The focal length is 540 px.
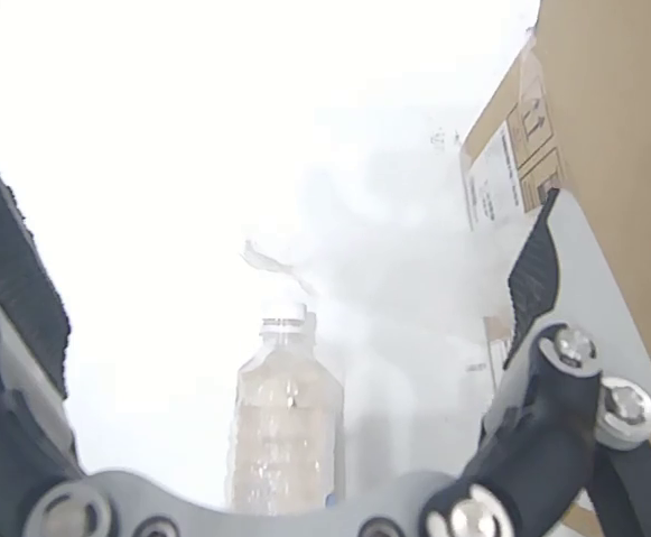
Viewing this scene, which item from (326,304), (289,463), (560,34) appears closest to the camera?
(560,34)

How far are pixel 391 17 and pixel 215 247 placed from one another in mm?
241

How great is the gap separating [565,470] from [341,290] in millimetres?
309

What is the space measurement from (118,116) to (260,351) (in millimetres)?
218

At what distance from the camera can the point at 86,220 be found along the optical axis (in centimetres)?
38.7

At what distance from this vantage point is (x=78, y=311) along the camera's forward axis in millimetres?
377

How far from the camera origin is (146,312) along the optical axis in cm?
37.9

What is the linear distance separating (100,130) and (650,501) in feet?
1.345

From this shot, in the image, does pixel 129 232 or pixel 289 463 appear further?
pixel 129 232

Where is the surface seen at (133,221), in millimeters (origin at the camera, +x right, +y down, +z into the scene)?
(-142, -34, 389)

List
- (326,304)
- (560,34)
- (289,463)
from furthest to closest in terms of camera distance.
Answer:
(326,304), (289,463), (560,34)

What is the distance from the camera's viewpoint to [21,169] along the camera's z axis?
39.1 centimetres

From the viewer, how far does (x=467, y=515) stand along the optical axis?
0.075m

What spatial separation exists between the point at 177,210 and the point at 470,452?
25.7 cm

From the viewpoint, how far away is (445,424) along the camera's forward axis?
1.244 feet

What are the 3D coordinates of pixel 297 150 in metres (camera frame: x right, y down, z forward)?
(-0.021, -0.090, 0.404)

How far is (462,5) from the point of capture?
433 millimetres

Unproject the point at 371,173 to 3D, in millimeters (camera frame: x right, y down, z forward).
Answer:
(35, -72, 404)

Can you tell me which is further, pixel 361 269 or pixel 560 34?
pixel 361 269

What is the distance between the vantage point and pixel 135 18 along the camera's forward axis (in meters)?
0.418

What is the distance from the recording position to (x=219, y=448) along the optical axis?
1.206ft

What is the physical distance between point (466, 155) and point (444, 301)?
0.105m
